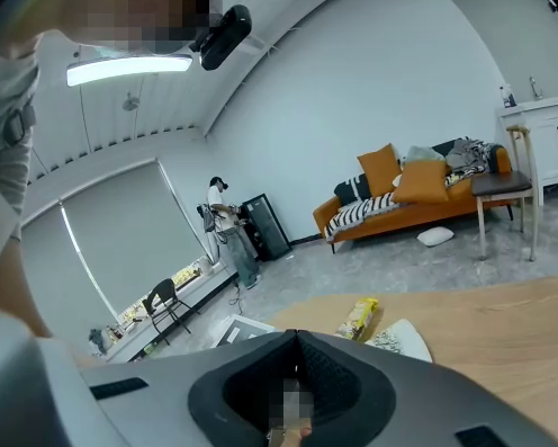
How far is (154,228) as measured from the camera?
2.437 meters

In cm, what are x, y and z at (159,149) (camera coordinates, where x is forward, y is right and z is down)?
(258.4, -206.2, -132.0)

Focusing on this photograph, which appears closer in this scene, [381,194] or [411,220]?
[411,220]

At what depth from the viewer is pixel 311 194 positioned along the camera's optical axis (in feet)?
7.713

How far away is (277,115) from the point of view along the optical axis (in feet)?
7.173

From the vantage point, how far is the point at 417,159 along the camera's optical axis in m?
1.210

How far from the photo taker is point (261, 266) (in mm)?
2818

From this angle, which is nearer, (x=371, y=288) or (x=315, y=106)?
(x=371, y=288)

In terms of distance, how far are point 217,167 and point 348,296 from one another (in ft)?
11.093

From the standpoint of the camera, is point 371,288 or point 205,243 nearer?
point 371,288

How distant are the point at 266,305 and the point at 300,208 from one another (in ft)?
4.999

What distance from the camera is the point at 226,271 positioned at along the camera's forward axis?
282.0 cm

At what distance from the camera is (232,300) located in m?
2.046

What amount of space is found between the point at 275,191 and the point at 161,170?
80.27 inches

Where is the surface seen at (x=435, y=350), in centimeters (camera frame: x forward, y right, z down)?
(14.7, 23.6, 18.6)

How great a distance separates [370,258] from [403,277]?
1.400 feet

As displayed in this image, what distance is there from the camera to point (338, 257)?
166.0cm

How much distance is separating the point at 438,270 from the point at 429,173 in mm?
723

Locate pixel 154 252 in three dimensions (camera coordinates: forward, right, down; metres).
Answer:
(2.344, -1.953, 0.398)

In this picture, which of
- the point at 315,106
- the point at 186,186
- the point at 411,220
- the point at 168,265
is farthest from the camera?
the point at 186,186

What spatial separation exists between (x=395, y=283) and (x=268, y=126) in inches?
97.11

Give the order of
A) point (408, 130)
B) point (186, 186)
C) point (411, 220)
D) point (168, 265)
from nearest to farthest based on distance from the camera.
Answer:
point (411, 220) → point (408, 130) → point (168, 265) → point (186, 186)

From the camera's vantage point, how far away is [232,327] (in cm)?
16.0
